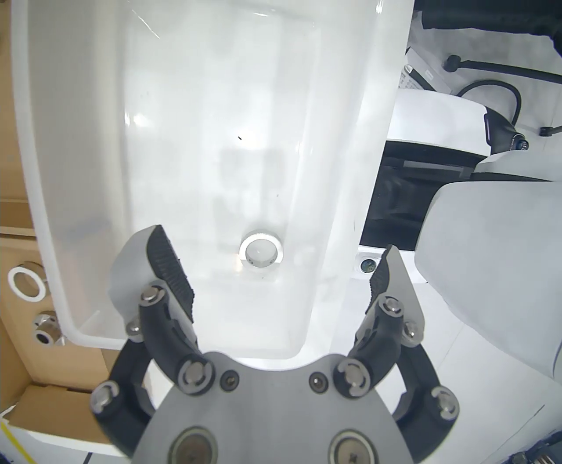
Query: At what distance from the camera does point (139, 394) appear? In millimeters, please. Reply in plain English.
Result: In camera coordinates, point (139, 394) has a depth of 68 mm.
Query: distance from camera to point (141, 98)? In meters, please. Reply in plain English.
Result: Point (141, 98) lies at roughly 0.187 m from the camera.
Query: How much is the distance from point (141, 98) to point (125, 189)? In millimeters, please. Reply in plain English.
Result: Measured point to point, point (141, 98) and point (125, 189) are 89 mm apart.
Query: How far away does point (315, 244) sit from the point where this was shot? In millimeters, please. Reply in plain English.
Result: The camera is separated from point (315, 244) by 252 mm.
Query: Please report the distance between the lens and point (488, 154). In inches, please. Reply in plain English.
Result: Seen from the camera, point (488, 154) lies at a depth of 22.2 in.
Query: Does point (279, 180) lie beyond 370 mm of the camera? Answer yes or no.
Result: no
